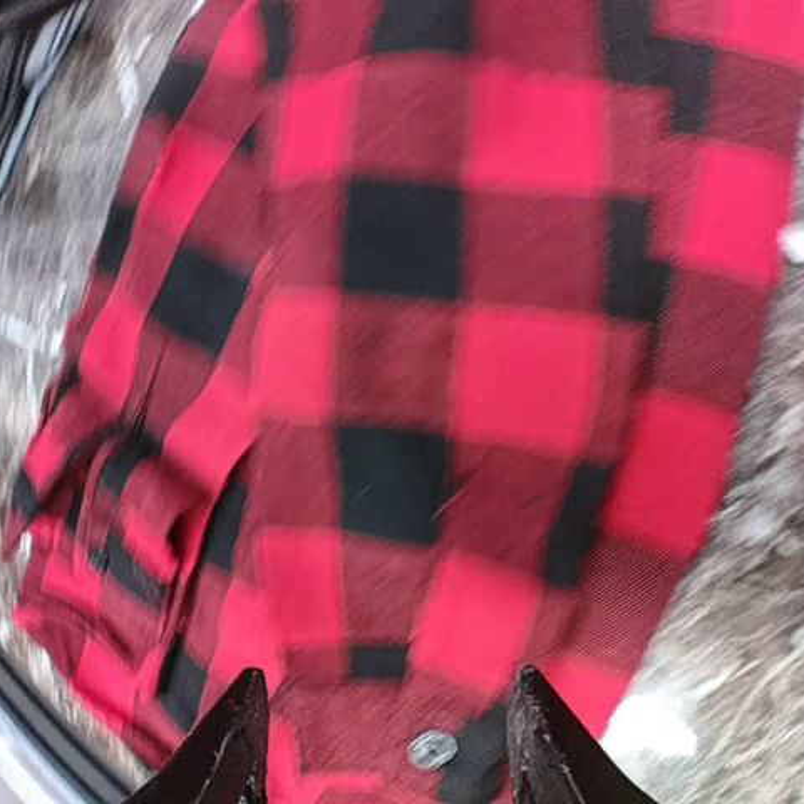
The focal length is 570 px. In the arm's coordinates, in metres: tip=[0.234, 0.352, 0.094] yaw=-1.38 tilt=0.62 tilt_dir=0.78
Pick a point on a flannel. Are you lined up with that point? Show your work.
Flannel: at (386, 436)
Going straight down, the gripper lands at: (473, 602)
Error right in the image ≈ -0.029 m
Error up in the image ≈ 0.046 m
Image right, in the arm's axes = (cos(yaw), sin(yaw)) = (cos(-1.38), sin(-1.38)) = (0.190, -0.982)
Image up, in the arm's axes = (-sin(yaw), cos(yaw)) = (0.982, 0.190)
Move = error right · image right + error up · image up = -0.029 · (0.190, -0.982) + 0.046 · (0.982, 0.190) = (0.040, 0.037) m
Goal = tip + move = (0.234, 0.352) + (0.040, 0.037) = (0.274, 0.389) m
Distance to move = √(0.040² + 0.037²) = 0.054 m
Lined up (within 0.02 m)? 0.054 ≥ 0.02, so no
